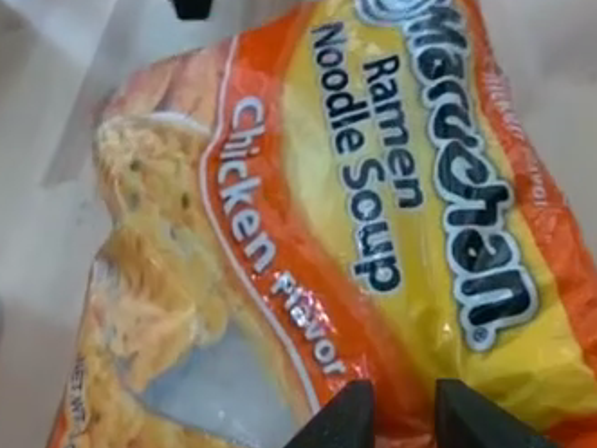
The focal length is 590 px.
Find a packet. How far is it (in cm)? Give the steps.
Pixel: (345, 246)
Endpoints: (62, 411), (558, 191)
Apparent size = √((558 - 62)² + (411 - 191)²) = 543 px
Actual size ≈ 10.7 cm
Depth = focal length × actual size / apparent size = 590 × 10.7 / 543 = 11.6 cm
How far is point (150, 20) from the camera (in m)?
0.238
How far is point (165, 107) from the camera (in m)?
0.144
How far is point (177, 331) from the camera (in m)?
0.115
